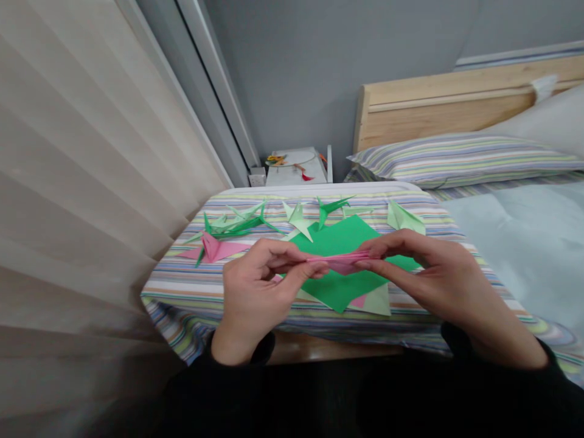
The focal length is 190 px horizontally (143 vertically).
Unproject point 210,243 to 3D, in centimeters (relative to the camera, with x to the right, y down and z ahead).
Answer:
(-13.2, 5.4, 31.4)

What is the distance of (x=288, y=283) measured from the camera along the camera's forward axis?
172 millimetres

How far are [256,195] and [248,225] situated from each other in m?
0.135

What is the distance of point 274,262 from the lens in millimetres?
193

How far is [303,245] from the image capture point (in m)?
0.317

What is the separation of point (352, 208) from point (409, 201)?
12.3 centimetres

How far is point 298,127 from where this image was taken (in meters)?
1.089

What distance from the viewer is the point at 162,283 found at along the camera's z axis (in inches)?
11.48

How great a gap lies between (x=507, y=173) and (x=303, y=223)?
0.809 m

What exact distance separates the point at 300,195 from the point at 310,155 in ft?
1.979

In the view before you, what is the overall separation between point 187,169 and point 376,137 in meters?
0.918

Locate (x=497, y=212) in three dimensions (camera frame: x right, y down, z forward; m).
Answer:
(0.476, -0.020, 0.442)

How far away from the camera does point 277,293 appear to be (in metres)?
0.165

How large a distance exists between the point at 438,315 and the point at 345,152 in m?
1.275

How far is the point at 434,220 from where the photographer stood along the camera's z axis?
0.331 metres

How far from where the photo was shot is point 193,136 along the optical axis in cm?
51.8

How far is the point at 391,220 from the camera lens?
1.128 ft

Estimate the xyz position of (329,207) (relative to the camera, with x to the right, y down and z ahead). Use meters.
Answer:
(0.072, -0.029, 0.368)
